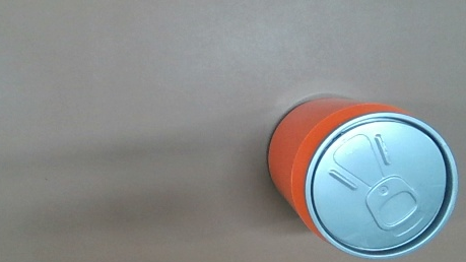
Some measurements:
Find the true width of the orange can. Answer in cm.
16.2 centimetres
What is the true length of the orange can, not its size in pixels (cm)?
24.2 centimetres
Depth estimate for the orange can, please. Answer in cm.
42.7 centimetres
